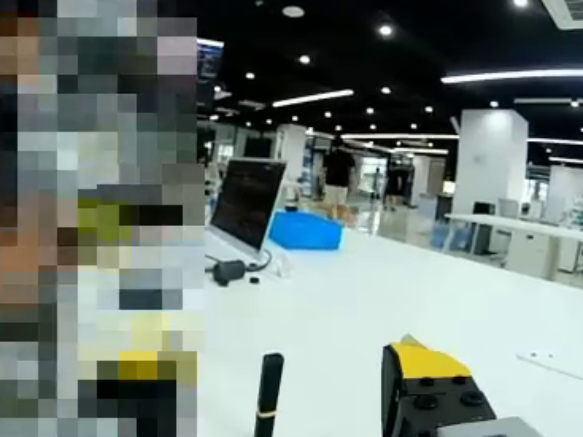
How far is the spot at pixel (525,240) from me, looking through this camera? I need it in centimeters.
257.4

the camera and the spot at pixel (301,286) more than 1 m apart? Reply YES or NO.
NO

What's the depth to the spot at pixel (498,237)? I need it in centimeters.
462.4

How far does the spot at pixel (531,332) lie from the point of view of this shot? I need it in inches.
19.7

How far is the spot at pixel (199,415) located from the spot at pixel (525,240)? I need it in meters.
3.212

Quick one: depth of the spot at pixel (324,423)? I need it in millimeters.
297

